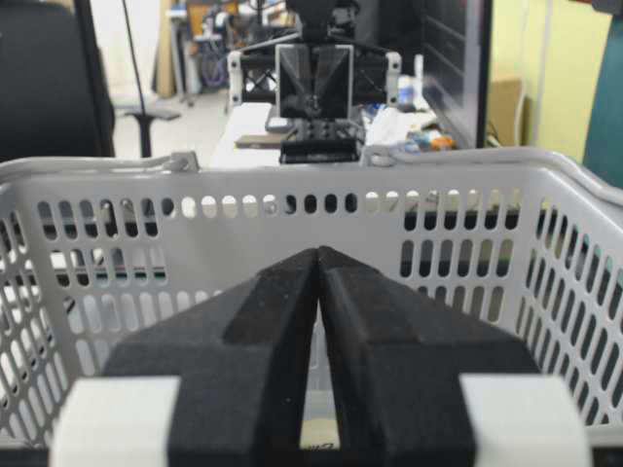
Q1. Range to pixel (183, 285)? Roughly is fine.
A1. Approx. 44 centimeters.

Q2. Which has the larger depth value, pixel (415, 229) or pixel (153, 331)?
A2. Pixel (415, 229).

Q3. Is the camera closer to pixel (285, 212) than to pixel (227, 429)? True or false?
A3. False.

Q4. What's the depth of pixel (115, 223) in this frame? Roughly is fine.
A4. Approx. 43 centimeters.

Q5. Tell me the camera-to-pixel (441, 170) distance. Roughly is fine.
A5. Approx. 41 centimeters.

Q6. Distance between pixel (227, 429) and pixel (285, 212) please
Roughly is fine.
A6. Approx. 35 centimeters.

